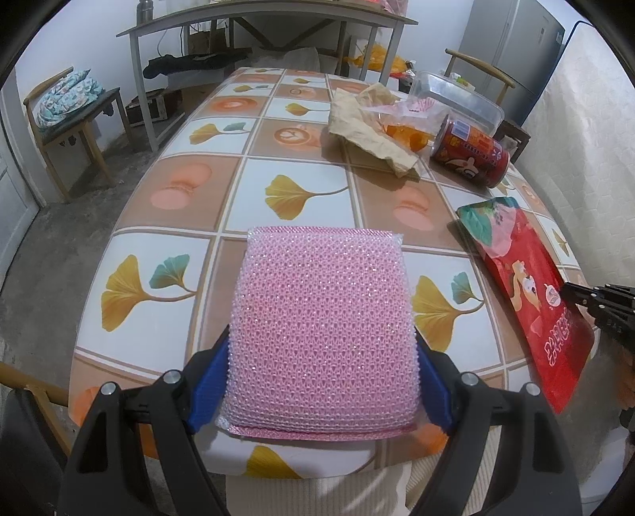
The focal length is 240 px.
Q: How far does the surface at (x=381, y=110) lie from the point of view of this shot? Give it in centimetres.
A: I'd say 21.8 centimetres.
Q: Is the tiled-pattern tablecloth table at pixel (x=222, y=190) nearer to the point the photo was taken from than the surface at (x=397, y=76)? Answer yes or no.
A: Yes
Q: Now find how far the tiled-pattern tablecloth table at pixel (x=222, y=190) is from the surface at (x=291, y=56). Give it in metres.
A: roughly 1.225 metres
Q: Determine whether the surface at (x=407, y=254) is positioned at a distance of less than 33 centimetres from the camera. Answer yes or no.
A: Yes
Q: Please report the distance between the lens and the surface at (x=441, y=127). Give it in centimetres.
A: 21.7 centimetres.
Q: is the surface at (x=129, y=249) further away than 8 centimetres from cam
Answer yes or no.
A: Yes
